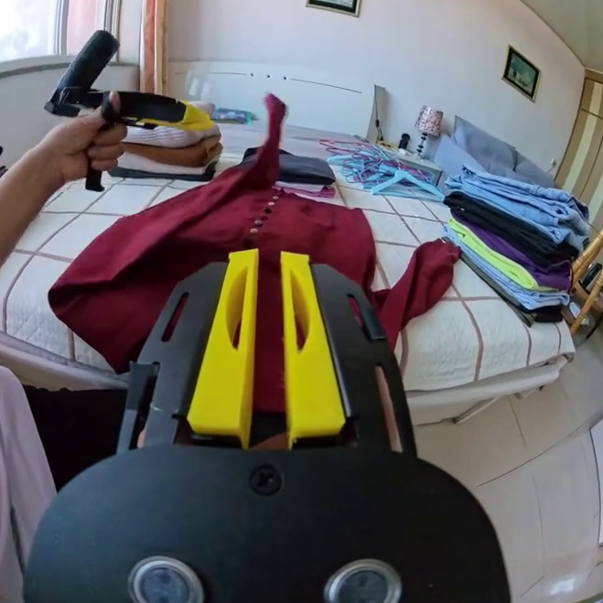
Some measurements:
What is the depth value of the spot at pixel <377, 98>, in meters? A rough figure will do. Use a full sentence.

The camera sees the spot at pixel <377, 98> at a depth of 1.76 meters.

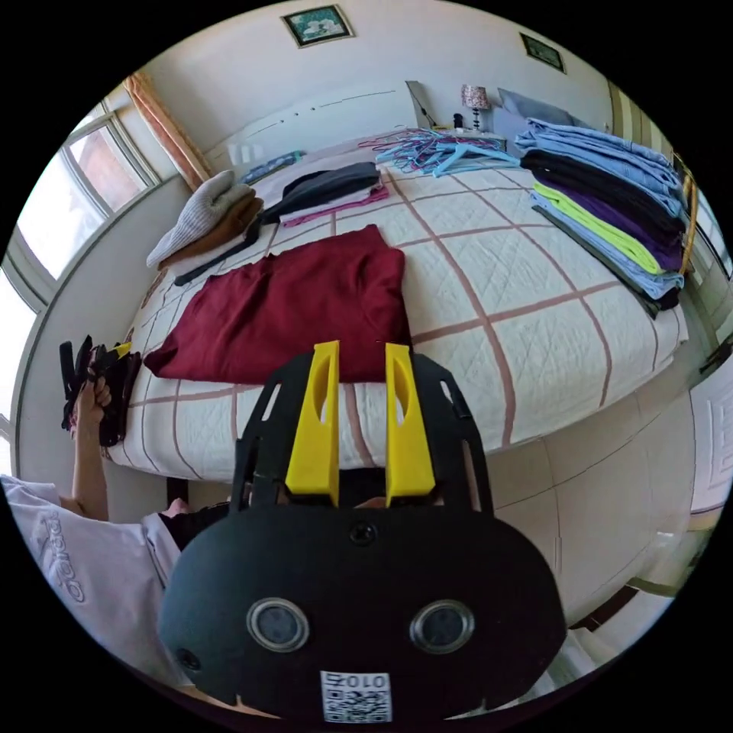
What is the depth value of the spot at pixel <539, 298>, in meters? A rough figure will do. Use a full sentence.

The camera sees the spot at pixel <539, 298> at a depth of 0.22 meters.

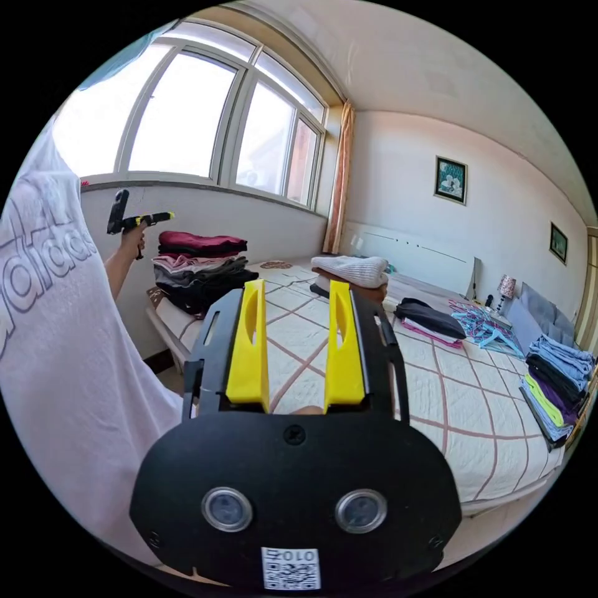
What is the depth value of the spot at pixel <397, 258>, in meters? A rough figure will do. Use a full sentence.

The camera sees the spot at pixel <397, 258> at a depth of 1.95 meters.

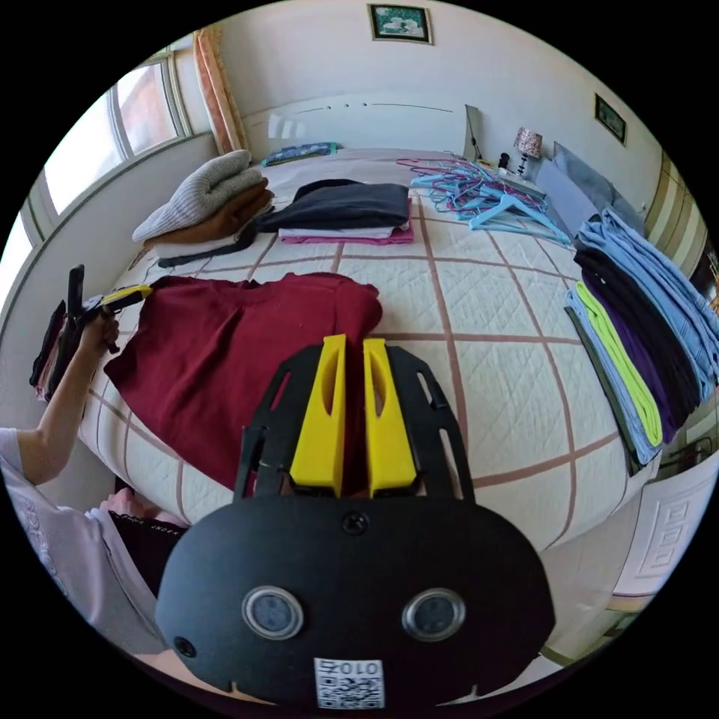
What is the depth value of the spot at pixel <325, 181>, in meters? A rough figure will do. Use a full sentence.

The camera sees the spot at pixel <325, 181> at a depth of 0.43 meters.

